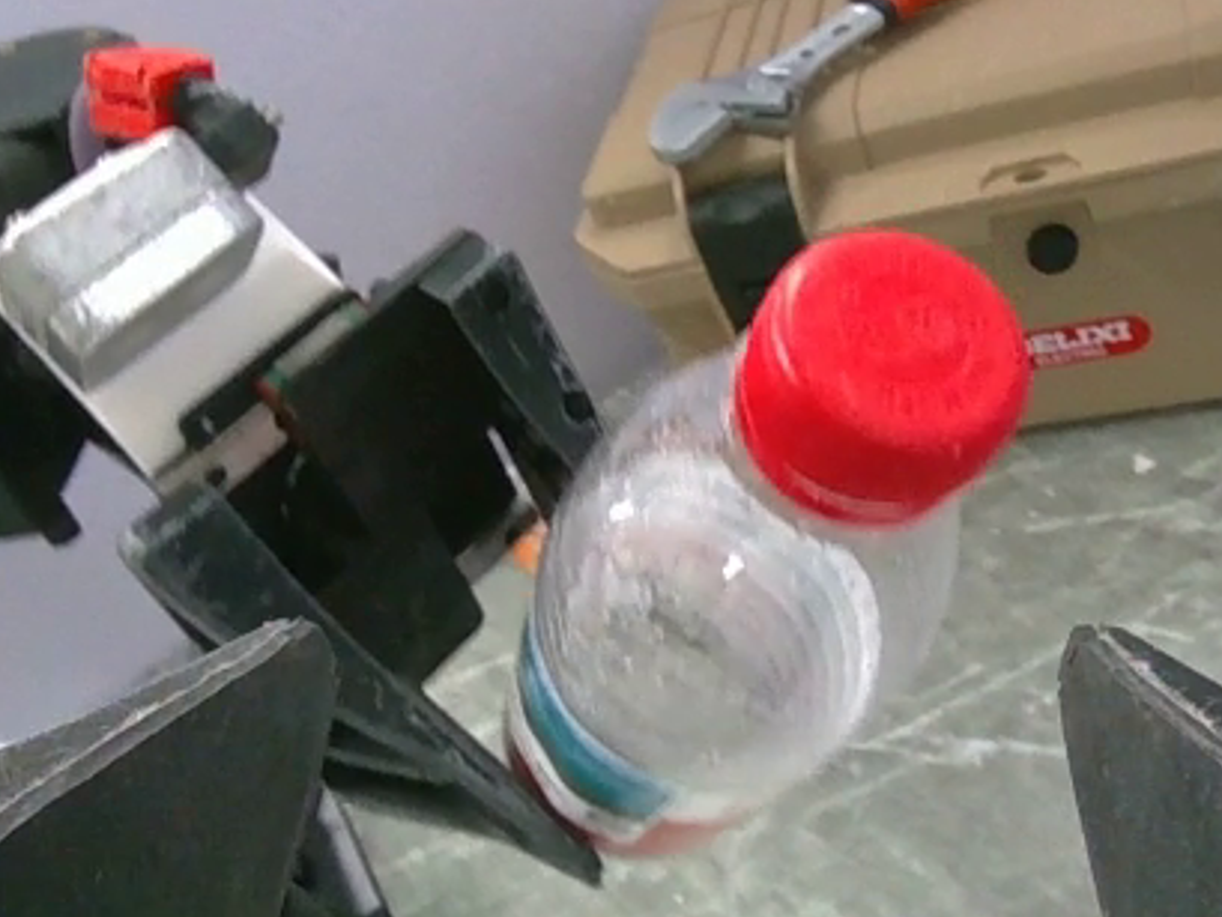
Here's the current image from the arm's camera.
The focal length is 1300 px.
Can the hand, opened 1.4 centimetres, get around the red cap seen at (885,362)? No.
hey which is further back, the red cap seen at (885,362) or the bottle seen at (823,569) The bottle.
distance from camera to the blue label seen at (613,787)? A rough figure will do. Around 24 centimetres.
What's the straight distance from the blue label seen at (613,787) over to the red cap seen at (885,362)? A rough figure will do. Around 12 centimetres.
